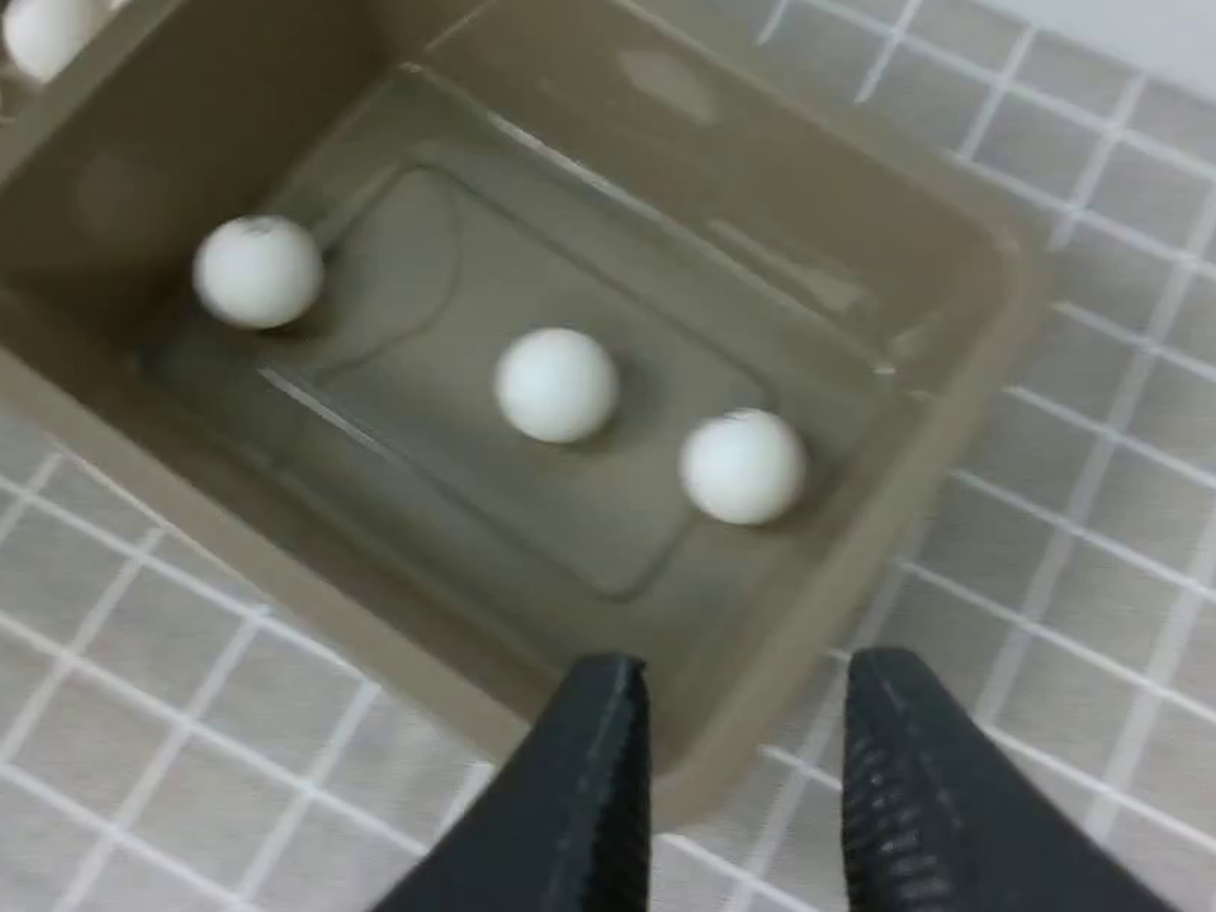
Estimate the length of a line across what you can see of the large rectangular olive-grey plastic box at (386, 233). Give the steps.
True size ≈ 30.4 cm
Opposite edges: (98, 39), (884, 568)
Size in pixels = √((884 - 98)² + (568 - 39)²) = 947 px
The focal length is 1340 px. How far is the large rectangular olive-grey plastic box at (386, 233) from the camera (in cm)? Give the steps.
Depth = focal length · true size / size in pixels = 1340 · 30.4 / 947 = 43.0 cm
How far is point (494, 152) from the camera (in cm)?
53.6
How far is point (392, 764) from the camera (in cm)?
45.6
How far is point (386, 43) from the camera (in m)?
0.54
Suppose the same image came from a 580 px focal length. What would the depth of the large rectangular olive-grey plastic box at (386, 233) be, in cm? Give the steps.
Depth = focal length · true size / size in pixels = 580 · 30.4 / 947 = 18.6 cm
